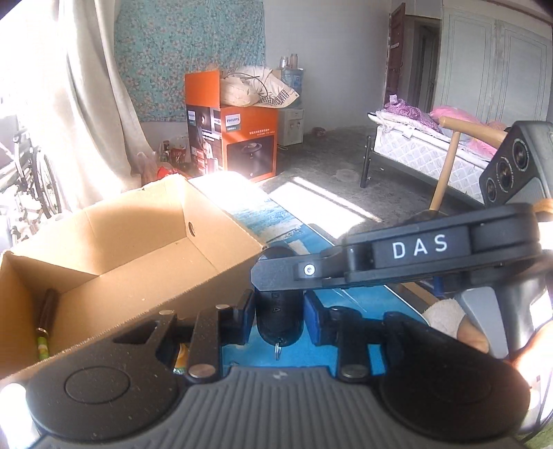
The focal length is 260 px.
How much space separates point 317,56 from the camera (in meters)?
2.226

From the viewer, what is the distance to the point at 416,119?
1.258 meters

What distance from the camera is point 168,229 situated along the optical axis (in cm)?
39.4

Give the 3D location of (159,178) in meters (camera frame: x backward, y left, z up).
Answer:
(-1.412, 0.723, 0.343)

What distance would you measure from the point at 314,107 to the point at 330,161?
2.948ft

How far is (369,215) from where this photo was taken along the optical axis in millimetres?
1429

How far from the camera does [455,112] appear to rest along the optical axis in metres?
1.194

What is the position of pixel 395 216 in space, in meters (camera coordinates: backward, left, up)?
(-1.441, -0.703, 0.117)

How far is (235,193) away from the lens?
0.557m

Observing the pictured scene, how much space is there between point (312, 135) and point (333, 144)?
365mm

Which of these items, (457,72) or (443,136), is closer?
(443,136)

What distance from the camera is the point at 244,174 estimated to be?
161.7cm

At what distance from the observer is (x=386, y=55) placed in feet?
9.104

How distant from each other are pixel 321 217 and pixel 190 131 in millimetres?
1064

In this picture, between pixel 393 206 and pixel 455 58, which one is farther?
pixel 455 58

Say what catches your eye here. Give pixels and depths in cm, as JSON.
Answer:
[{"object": "bed", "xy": [432, 149], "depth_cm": 118.5}, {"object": "open cardboard box", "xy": [138, 242], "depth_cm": 36.7}, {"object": "wooden chair", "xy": [453, 155], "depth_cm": 58.0}, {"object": "black key fob", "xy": [278, 316], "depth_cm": 13.1}]

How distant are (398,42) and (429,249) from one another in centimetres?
391.5

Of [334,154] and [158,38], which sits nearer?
[158,38]
